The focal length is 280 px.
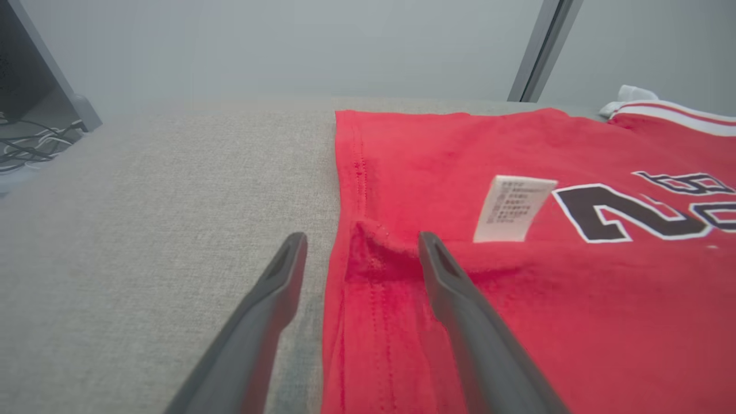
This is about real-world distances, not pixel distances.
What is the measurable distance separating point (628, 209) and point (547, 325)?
0.11 meters

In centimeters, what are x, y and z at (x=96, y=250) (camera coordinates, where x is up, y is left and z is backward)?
(-2.8, 15.1, -15.3)

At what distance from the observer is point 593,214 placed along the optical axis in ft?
0.54

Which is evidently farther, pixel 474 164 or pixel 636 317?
pixel 474 164

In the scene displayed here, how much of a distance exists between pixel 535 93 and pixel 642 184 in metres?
0.48

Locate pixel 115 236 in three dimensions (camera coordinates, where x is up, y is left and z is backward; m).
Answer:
(-0.021, 0.146, -0.160)

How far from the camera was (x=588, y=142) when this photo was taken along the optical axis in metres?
0.22

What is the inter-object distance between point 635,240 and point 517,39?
490 millimetres

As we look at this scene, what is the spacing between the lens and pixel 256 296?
0.07 metres

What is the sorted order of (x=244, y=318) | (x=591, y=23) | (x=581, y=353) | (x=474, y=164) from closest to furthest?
(x=244, y=318), (x=581, y=353), (x=474, y=164), (x=591, y=23)

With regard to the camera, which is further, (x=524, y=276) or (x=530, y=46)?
(x=530, y=46)

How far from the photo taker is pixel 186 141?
0.783ft

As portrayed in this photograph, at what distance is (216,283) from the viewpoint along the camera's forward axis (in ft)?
0.45

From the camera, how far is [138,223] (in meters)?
0.17

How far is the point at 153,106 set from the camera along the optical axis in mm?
302

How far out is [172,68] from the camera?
541 mm

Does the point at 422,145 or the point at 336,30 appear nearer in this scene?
the point at 422,145

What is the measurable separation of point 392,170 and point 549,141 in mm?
141

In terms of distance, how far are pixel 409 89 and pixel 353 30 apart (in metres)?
0.15

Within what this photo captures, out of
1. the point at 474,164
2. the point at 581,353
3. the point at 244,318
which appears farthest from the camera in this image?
the point at 474,164

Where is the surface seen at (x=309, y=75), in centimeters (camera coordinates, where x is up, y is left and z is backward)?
(24.6, 11.0, -55.1)

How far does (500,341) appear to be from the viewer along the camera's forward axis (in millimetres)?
63

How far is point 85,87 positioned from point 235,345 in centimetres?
79.9
